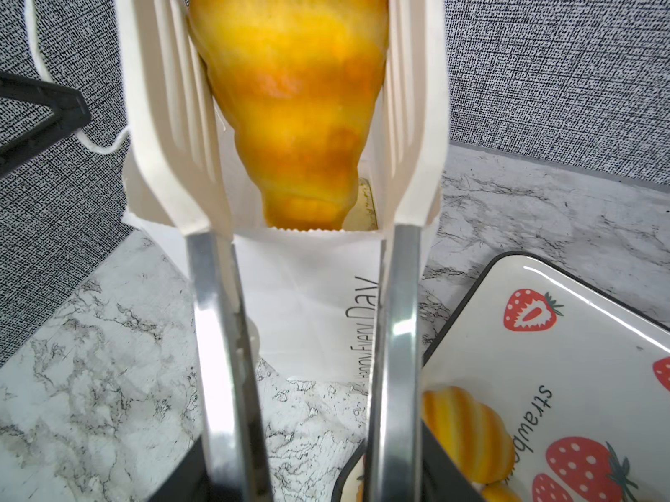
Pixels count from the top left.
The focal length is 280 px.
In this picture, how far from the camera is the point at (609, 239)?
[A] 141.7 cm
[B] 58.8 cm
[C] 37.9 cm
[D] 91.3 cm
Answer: [C]
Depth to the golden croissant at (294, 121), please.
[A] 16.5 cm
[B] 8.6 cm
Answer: [B]
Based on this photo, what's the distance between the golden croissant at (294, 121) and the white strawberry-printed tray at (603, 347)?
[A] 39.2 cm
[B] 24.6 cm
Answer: [A]
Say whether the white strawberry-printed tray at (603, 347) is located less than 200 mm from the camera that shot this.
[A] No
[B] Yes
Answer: [A]
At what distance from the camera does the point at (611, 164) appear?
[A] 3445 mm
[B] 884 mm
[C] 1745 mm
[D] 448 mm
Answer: [D]
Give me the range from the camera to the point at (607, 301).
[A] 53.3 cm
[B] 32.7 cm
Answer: [B]
